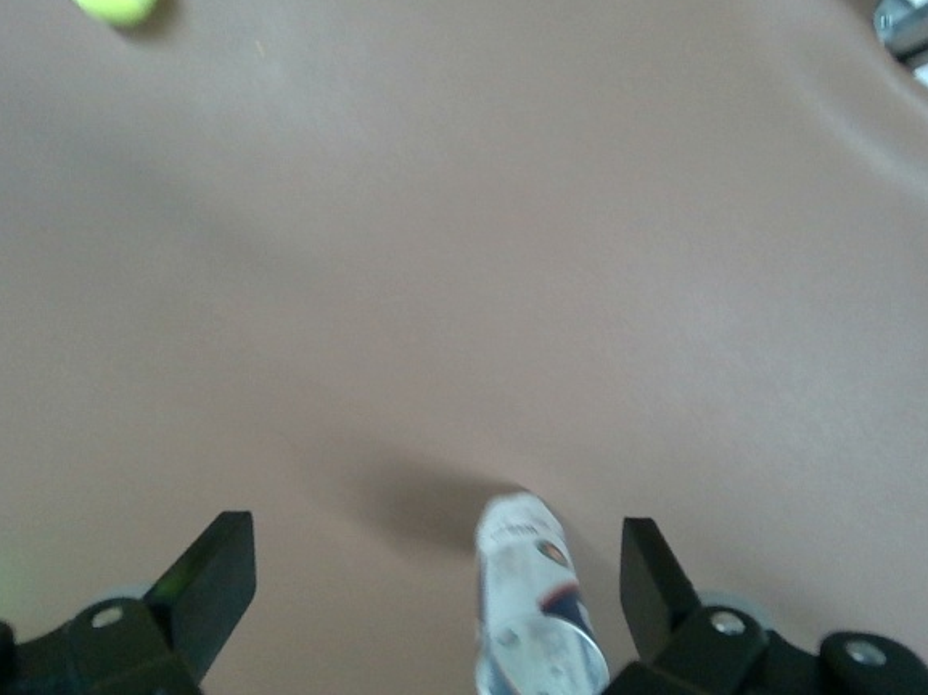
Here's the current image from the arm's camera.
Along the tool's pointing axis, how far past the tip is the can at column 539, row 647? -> 183 millimetres
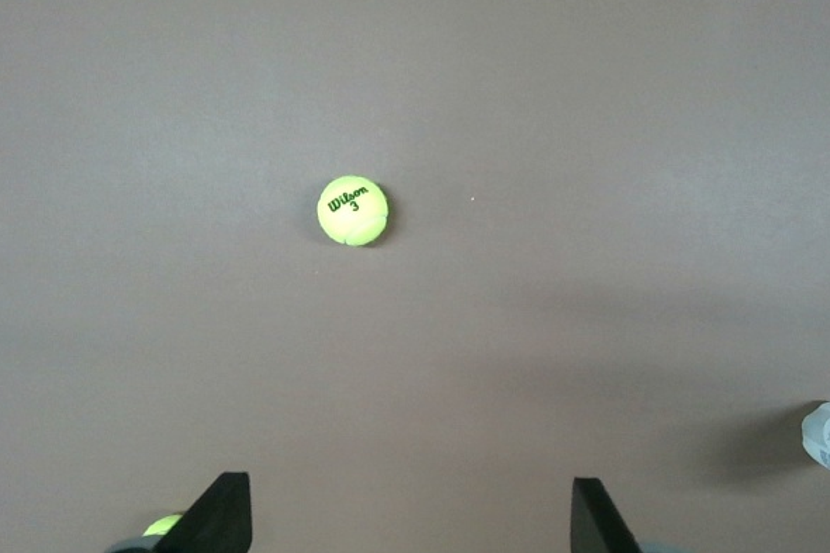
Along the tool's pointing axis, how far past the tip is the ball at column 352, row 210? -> 365 millimetres
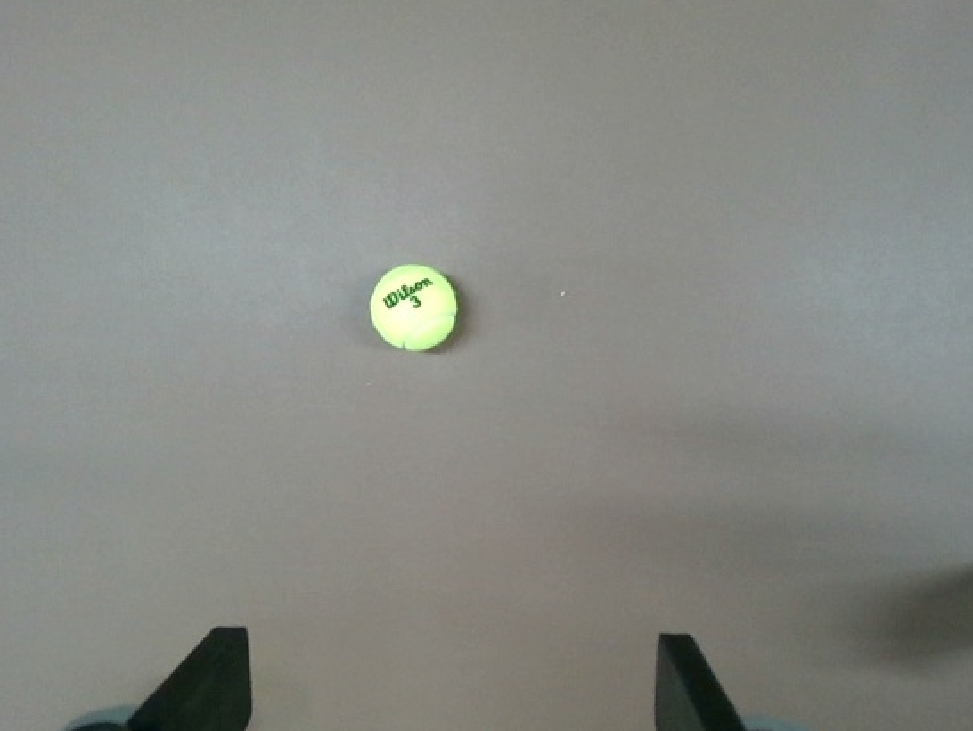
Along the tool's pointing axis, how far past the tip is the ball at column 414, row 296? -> 378 millimetres
